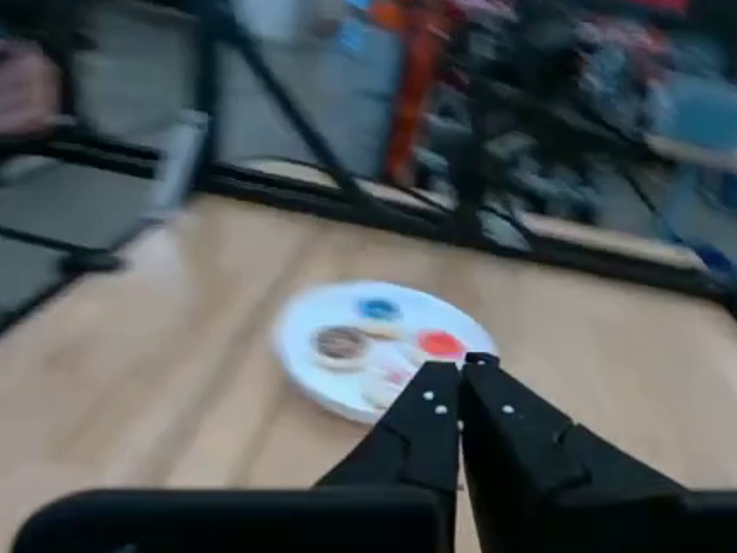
The difference in camera distance, pixel column 225, row 40 minus pixel column 693, row 447, is 25.7 centimeters.
The distance between the lens and pixel column 157, row 361 is 46.8 centimeters.
For pixel column 732, row 43 versus pixel column 521, row 28, closer to the camera is pixel column 521, row 28.
From where the picture was taken, pixel column 167, row 481 is about 36.2 centimeters away.
The distance between the lens and pixel column 212, row 437 is 40.1 centimeters.
Between pixel column 732, row 43 and pixel column 157, row 361, the distance is 397.7 centimeters.
